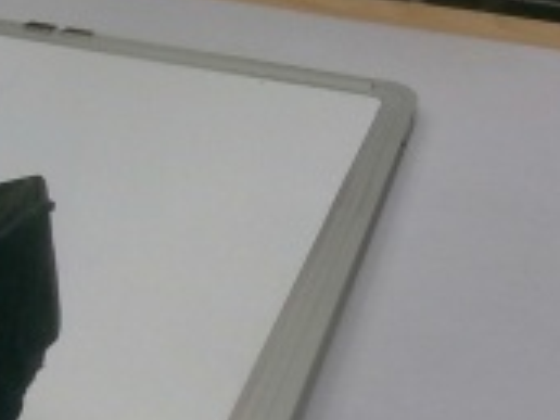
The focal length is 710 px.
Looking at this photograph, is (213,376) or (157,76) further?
(157,76)

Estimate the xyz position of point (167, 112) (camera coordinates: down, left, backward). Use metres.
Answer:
(-0.047, 0.053, -0.340)

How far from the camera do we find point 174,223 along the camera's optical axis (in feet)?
0.90

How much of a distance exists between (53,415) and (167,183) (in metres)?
0.11

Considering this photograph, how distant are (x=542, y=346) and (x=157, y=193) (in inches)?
6.16

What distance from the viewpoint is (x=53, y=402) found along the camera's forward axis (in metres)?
0.21

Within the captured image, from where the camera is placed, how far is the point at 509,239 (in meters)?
0.28

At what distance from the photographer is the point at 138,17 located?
45.2cm

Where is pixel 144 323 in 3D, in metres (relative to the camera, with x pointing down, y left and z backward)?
(0.037, 0.043, -0.235)

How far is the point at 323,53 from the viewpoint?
0.41 metres

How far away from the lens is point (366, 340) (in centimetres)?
23.7

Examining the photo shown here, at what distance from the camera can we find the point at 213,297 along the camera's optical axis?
0.799ft

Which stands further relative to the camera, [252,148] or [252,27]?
[252,27]

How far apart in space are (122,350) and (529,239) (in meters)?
0.16

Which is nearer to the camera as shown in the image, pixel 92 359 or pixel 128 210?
pixel 92 359

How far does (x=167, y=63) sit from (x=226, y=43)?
5.2 cm

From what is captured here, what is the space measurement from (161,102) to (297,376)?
0.588 feet

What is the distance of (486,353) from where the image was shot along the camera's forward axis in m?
0.23

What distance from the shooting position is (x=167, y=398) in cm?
21.2

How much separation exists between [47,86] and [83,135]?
55 mm

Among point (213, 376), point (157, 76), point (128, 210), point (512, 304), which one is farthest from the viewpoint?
point (157, 76)

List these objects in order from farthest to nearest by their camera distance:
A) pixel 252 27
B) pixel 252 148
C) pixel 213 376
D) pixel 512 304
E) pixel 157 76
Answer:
1. pixel 252 27
2. pixel 157 76
3. pixel 252 148
4. pixel 512 304
5. pixel 213 376

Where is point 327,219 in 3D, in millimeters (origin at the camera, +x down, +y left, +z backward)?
(3, -19, -274)
